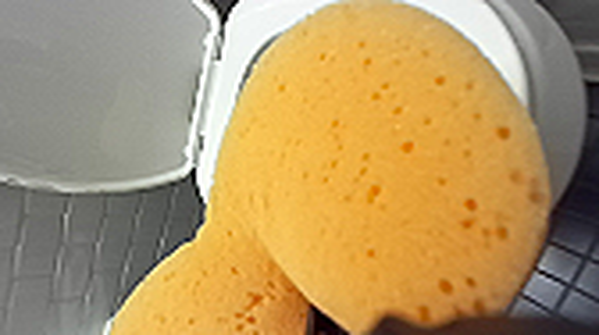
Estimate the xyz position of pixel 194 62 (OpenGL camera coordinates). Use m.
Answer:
(-0.161, 0.180, -0.516)

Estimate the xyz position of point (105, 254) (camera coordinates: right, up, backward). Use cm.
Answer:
(-48.3, -22.0, -80.6)

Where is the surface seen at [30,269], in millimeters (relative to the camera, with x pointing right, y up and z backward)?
(-600, -228, -711)

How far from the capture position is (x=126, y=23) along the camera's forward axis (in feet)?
1.53

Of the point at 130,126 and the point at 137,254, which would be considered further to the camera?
the point at 137,254

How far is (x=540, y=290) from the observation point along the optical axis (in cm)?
49.6

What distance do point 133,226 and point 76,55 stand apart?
50.8 centimetres

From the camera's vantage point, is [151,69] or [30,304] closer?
[151,69]

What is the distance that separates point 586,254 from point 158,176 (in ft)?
2.21

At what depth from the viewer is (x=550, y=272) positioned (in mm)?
489

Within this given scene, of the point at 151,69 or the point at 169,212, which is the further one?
the point at 169,212

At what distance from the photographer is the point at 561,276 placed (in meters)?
0.48

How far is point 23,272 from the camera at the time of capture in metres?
0.70

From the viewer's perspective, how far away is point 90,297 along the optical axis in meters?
0.82

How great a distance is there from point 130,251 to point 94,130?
0.48m

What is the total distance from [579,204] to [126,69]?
729 mm

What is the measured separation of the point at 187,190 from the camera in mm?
890

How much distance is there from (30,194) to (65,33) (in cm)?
41.3

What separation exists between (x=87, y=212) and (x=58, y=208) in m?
0.06

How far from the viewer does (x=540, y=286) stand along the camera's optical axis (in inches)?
19.53

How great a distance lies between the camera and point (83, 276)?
79.1cm
